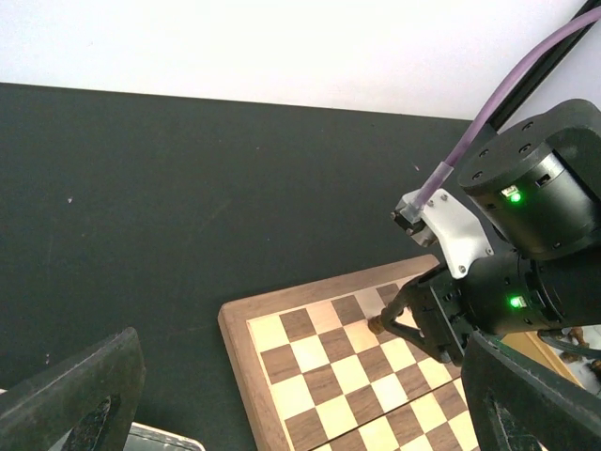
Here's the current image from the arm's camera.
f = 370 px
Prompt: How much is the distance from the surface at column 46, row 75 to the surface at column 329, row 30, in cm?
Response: About 41.0 centimeters apart.

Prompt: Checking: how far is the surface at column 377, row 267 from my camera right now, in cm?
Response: The depth is 44.0 centimeters.

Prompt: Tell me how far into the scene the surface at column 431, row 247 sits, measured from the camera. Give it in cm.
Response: 52.7 centimeters or so.

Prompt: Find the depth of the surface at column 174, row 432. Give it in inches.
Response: That's 11.7 inches.

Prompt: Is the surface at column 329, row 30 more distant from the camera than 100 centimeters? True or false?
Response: false

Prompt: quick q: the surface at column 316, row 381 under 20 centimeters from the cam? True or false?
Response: false

